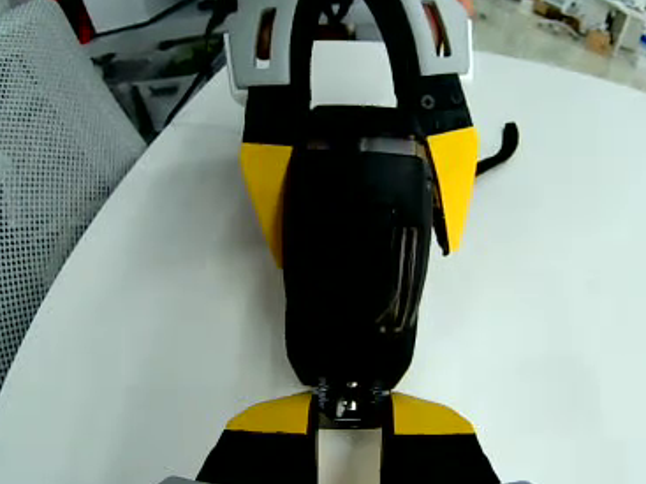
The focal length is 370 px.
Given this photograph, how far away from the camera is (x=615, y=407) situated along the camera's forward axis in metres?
0.118

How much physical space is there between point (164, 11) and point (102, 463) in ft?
4.649

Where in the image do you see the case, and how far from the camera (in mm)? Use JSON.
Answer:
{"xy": [349, 247], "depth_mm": 110}

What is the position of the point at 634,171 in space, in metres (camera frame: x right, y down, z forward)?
(0.262, -0.054, 0.230)

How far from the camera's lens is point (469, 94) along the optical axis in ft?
1.031

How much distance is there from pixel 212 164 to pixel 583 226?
0.250 meters

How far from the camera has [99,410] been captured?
0.131m

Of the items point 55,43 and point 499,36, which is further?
point 499,36

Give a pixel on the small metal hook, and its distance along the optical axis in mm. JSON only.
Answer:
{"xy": [495, 152], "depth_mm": 249}

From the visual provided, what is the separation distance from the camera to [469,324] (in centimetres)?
15.7

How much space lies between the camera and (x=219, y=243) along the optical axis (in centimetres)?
19.8

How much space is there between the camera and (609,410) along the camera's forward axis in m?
0.117

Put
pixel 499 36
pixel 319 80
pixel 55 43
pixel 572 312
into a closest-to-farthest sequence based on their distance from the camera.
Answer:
pixel 572 312
pixel 55 43
pixel 319 80
pixel 499 36

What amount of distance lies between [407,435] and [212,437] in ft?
0.270

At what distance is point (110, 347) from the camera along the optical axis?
0.153 metres

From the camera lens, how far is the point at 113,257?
0.627 ft

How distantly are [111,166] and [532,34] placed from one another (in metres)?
3.617

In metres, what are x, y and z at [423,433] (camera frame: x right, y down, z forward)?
(0.024, 0.050, 0.084)

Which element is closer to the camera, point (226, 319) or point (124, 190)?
point (226, 319)
